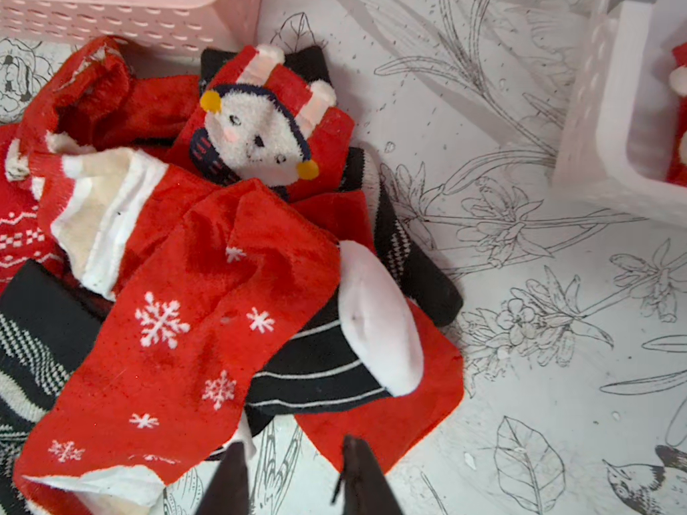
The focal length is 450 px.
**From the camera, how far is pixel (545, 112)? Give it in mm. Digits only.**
255

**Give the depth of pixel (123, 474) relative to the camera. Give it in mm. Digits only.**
238

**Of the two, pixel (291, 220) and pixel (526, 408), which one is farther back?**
pixel (526, 408)

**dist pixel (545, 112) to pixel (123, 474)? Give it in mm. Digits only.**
291

